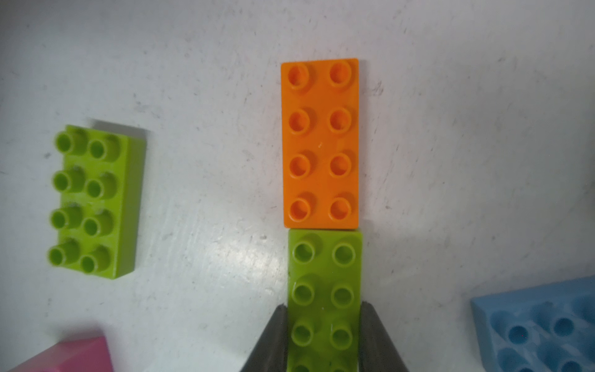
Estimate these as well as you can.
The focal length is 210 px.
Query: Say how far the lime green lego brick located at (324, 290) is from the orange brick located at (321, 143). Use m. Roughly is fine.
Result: About 0.05 meters.
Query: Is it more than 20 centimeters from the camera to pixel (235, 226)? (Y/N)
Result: N
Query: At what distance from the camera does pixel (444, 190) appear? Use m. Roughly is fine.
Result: Somewhere near 0.09 meters.
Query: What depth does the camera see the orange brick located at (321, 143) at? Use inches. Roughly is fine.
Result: Somewhere near 3 inches.
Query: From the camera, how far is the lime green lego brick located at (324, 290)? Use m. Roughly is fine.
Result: The camera is 0.08 meters from the lime green lego brick located at (324, 290).
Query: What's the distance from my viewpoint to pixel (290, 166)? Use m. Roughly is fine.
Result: It's about 0.08 meters away.
